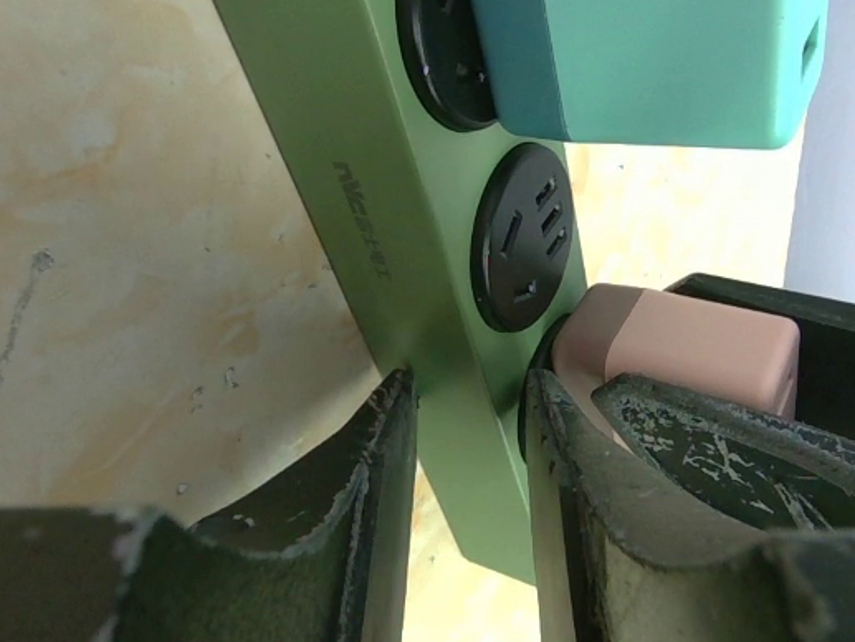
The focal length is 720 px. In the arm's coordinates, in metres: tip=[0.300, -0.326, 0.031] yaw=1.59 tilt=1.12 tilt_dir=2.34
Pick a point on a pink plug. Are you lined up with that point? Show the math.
Pink plug: at (700, 351)
Going straight down, the gripper lands at: (469, 385)
Error right in the picture ≈ 0.019 m
Error up in the picture ≈ 0.010 m
Picture right, in the arm's axes = (cos(yaw), sin(yaw)) = (cos(1.59), sin(1.59)) = (-0.019, 1.000)
Picture up, in the arm's axes = (-sin(yaw), cos(yaw)) = (-1.000, -0.019)
Move = error right × picture right + error up × picture up = 0.019 × (-0.019, 1.000) + 0.010 × (-1.000, -0.019) = (-0.010, 0.019) m
Target = tip + move = (0.300, -0.326) + (-0.010, 0.019) = (0.290, -0.307) m
Distance to move = √((-0.010)² + 0.019²) = 0.021 m
Lined up (within 0.02 m)? 0.021 ≥ 0.02, so no
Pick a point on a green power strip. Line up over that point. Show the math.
Green power strip: at (417, 229)
Going straight down, the gripper lands at: (469, 385)
Error right in the picture ≈ -0.025 m
Error up in the picture ≈ 0.035 m
Picture right, in the arm's axes = (cos(yaw), sin(yaw)) = (cos(1.59), sin(1.59)) = (-0.019, 1.000)
Picture up, in the arm's axes = (-sin(yaw), cos(yaw)) = (-1.000, -0.019)
Move = error right × picture right + error up × picture up = -0.025 × (-0.019, 1.000) + 0.035 × (-1.000, -0.019) = (-0.035, -0.026) m
Target = tip + move = (0.300, -0.326) + (-0.035, -0.026) = (0.265, -0.352) m
Distance to move = √((-0.035)² + (-0.026)²) = 0.044 m
Lined up before moving (within 0.02 m)? 0.044 ≥ 0.02, so no
